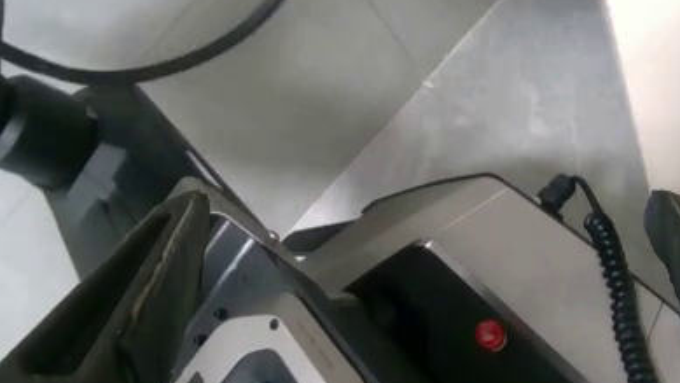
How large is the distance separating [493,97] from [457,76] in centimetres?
8.3

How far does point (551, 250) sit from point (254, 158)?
50.6 cm

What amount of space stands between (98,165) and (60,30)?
0.227 m

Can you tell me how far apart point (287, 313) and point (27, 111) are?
28.6 centimetres

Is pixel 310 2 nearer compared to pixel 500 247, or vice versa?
pixel 500 247

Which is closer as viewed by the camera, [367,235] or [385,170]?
[367,235]

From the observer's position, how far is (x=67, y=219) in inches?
21.15

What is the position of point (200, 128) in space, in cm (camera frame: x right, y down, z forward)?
(-19.2, -8.7, 81.9)

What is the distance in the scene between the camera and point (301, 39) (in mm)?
816

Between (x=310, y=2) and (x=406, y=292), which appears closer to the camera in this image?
(x=406, y=292)

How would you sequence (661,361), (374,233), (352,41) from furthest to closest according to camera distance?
(352,41) > (374,233) > (661,361)

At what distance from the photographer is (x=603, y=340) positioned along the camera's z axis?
0.479 meters

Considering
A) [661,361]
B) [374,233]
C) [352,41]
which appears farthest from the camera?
[352,41]

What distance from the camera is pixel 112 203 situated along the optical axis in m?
0.514

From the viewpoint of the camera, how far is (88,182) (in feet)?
1.758

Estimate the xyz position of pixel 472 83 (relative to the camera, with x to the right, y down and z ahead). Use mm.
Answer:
(213, -173, 905)

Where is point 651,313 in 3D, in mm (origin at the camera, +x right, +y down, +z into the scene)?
(262, 103, 455)

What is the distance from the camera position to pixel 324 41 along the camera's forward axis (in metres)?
0.836

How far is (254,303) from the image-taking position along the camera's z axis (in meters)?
0.416

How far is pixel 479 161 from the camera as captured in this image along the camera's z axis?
84.2cm

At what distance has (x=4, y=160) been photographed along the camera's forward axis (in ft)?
1.633

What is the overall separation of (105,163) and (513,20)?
26.10 inches

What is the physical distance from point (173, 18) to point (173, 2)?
0.019 meters
